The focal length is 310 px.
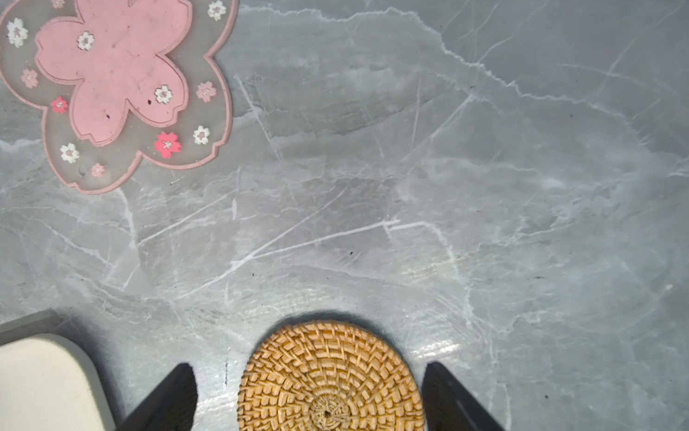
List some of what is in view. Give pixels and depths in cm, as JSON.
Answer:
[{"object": "grey marble worktop", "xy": [500, 172], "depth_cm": 17.5}, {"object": "round woven tan rattan coaster", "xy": [332, 408], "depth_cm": 18.3}]

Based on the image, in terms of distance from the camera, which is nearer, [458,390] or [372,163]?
[458,390]

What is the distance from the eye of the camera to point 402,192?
0.18 m

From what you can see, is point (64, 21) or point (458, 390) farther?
point (64, 21)

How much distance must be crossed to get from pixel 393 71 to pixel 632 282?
16.0 cm

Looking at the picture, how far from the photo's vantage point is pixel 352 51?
167mm

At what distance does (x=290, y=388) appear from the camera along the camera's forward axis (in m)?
0.18

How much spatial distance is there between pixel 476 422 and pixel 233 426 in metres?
0.17

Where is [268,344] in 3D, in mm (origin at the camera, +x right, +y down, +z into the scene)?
(-44, 69, 178)

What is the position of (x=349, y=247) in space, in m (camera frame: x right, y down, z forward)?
(0.001, 0.016, 0.179)

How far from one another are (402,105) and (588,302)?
5.43 inches

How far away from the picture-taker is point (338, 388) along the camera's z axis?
0.18 m

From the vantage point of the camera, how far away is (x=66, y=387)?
0.18 m

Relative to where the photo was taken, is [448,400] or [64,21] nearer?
[448,400]

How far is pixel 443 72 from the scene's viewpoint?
0.17 m

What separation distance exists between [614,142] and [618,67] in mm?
35

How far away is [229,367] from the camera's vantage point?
186 millimetres

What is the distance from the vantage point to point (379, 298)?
18.2 cm
